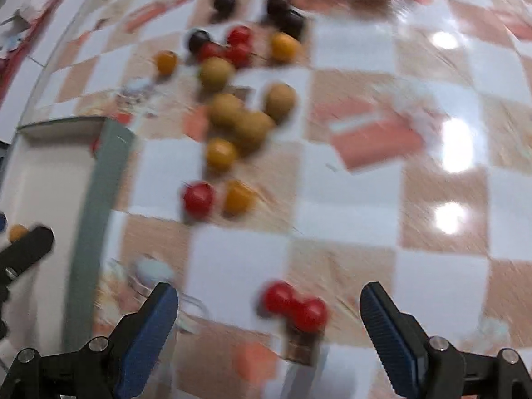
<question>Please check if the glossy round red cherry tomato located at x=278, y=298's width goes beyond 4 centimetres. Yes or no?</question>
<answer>No</answer>
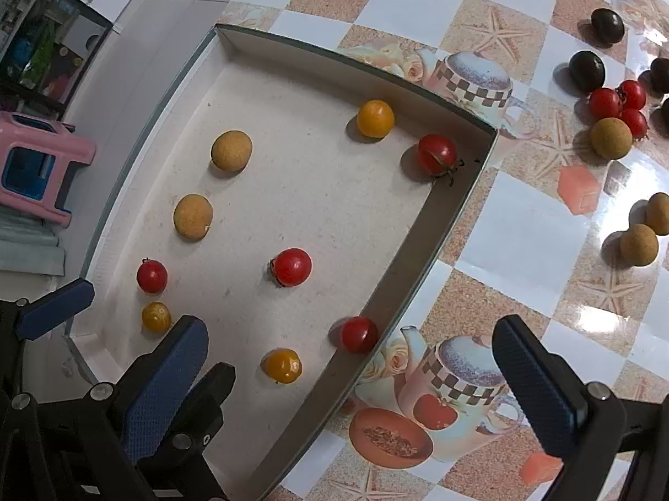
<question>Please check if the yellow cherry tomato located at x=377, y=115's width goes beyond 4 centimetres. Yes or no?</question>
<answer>No</answer>
